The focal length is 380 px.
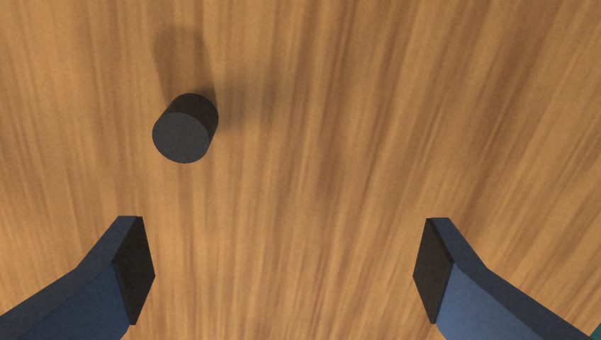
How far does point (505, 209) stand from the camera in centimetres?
17.2

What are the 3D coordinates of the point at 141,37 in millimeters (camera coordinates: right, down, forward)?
(-55, -46, 132)

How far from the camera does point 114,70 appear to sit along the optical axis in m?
0.137

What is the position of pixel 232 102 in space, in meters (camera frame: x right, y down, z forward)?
(-0.026, -0.026, 0.144)

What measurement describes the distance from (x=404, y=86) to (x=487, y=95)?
3.2 cm

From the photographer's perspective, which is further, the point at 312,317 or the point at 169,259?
the point at 312,317

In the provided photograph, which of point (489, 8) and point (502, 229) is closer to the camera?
point (489, 8)

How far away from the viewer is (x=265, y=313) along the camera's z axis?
20.5 cm

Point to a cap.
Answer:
(186, 128)

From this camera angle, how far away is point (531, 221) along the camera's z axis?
175mm

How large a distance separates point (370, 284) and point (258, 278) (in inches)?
2.25

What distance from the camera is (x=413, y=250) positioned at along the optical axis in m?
0.184

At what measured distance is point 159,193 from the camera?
165 millimetres

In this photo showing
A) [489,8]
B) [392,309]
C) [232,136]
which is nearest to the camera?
[489,8]

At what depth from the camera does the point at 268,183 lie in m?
0.163

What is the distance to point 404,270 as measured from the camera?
7.49 inches

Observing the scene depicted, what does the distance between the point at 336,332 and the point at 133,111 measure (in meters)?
0.157

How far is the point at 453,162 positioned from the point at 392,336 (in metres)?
0.114
